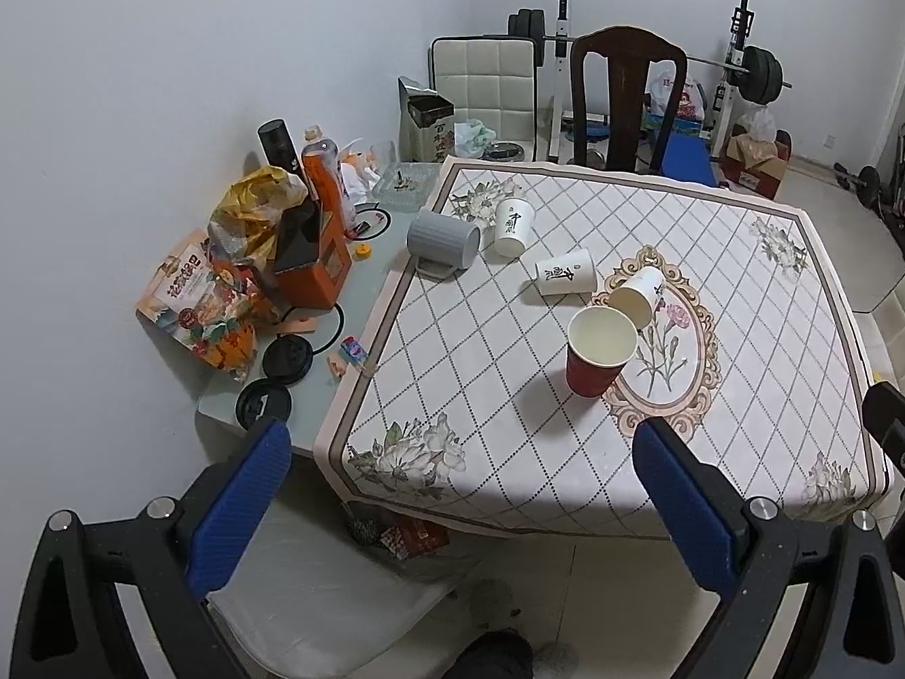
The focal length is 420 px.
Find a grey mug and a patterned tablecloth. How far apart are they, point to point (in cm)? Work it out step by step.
Grey mug: at (443, 242), depth ≈ 68.3 cm
Patterned tablecloth: at (763, 381), depth ≈ 52.4 cm
Difference in the image plane ≈ 55.3 cm
Depth difference = 68.3 − 52.4 = 15.9 cm
Straight-line distance = √(difference in the image plane² + depth difference²) = √(55.3² + 15.9²) = 57.5 cm
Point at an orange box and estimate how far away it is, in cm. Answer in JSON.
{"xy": [314, 258], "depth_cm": 59.3}
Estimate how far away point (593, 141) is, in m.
2.311
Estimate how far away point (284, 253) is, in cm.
61.1
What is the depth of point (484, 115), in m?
1.571
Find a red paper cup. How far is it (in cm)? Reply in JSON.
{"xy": [599, 353], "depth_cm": 47.7}
